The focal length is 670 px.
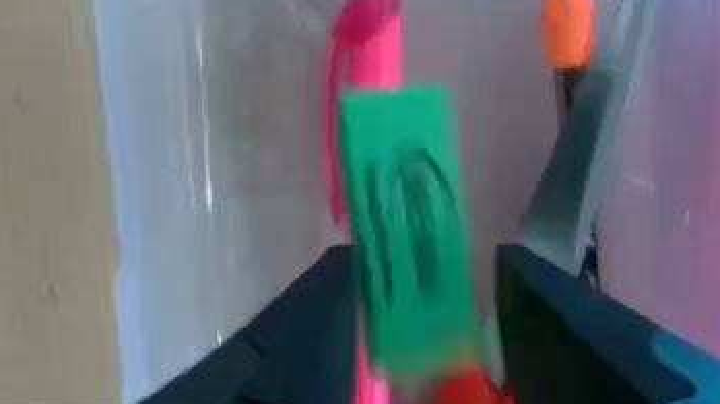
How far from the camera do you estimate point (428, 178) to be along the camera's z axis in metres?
0.102

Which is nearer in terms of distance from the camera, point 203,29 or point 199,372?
point 199,372

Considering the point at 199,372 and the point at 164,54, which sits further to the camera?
the point at 164,54

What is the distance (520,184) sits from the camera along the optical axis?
0.491ft

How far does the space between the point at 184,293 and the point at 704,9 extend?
131mm

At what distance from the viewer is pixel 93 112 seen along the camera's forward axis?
0.149 meters

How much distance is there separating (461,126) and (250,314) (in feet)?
0.218

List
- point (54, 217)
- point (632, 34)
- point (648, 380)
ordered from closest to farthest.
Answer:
point (648, 380)
point (632, 34)
point (54, 217)

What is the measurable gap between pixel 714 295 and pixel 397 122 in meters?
0.096

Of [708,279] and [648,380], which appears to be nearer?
[648,380]

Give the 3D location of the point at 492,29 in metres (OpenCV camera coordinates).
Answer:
(0.028, -0.037, 0.140)

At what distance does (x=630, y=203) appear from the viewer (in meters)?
0.150

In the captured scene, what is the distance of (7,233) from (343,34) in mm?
91

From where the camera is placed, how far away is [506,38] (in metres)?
0.140

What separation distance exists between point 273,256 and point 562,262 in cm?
6.5

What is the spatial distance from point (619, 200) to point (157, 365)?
116 millimetres

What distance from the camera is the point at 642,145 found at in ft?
0.480

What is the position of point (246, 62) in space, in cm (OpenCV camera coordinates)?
(-2.4, -3.0, 14.4)

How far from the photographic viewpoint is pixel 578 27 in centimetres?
13.3

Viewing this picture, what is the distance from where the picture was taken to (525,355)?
9.0cm

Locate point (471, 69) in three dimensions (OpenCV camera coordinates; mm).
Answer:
(24, -29, 143)

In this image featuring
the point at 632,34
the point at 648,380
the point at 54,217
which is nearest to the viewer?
the point at 648,380

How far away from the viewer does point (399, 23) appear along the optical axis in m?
0.138
